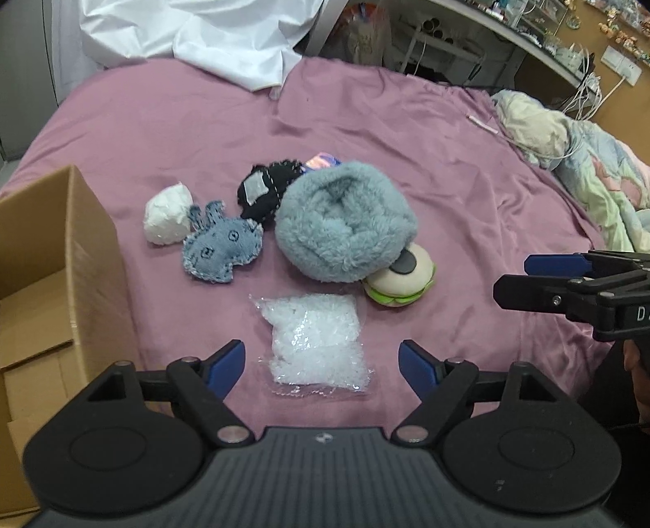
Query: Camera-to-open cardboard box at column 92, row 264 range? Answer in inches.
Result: 5.3
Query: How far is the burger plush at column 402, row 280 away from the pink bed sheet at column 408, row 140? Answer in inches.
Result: 9.4
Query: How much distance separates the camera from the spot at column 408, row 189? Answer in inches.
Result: 12.2
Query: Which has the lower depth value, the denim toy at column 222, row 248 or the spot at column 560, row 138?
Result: denim toy at column 222, row 248
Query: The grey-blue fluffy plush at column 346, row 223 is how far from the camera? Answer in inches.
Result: 7.5
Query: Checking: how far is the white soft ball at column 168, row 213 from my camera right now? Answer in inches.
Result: 8.4
